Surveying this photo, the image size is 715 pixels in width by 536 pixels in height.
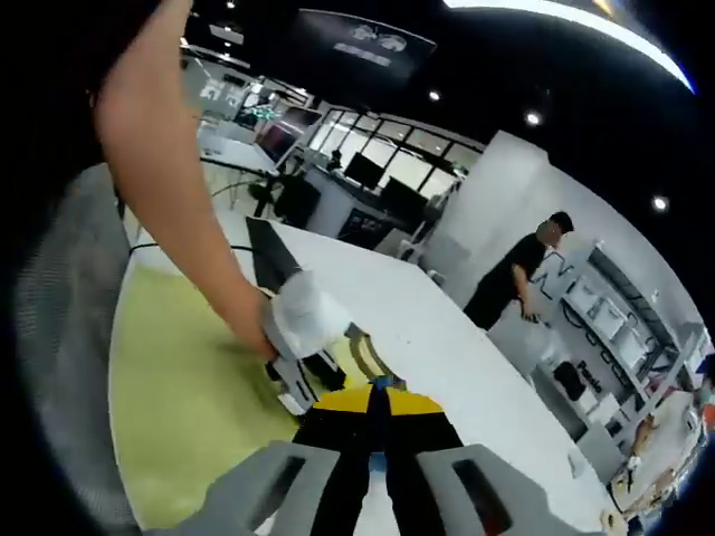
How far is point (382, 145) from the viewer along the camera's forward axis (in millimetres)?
4357

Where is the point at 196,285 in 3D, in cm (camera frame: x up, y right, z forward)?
(-0.5, -17.4, 18.8)

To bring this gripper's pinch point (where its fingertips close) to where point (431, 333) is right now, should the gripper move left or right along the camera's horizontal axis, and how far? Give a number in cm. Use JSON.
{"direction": "right", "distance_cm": 16.7}

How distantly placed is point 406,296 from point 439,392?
1.297ft

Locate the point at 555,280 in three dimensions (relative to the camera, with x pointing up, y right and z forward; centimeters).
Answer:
(-1.1, 194.7, 193.6)

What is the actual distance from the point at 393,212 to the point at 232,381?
2613 mm

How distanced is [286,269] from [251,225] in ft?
0.653

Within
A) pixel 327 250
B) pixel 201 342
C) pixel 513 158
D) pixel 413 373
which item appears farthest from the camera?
pixel 513 158

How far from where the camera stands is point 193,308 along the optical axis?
0.270m

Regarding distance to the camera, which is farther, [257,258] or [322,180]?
[322,180]

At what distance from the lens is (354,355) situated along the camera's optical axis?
15.75 inches

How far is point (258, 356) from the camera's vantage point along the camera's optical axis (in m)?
0.286

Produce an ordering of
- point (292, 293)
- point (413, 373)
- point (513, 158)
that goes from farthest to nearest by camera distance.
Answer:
point (513, 158) > point (413, 373) > point (292, 293)

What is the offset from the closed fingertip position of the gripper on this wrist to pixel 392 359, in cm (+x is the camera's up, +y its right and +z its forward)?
(-10.6, 3.3, 33.4)

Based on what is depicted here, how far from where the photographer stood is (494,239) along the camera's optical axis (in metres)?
2.329

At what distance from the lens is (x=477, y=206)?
7.851 feet

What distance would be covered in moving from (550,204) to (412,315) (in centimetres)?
251.0

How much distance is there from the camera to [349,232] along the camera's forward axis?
236.9 cm

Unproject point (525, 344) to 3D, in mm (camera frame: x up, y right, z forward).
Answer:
(-532, 1269, 1591)

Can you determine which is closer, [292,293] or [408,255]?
[292,293]

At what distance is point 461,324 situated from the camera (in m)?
0.902

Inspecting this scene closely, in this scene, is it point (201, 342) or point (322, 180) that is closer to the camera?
point (201, 342)

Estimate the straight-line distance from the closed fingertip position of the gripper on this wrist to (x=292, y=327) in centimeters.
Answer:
11.2

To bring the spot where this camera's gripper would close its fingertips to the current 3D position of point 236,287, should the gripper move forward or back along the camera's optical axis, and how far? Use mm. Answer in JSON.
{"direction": "forward", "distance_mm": 74}

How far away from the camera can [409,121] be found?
390.5 centimetres

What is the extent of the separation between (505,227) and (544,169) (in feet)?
3.245

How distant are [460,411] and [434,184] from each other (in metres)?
3.687
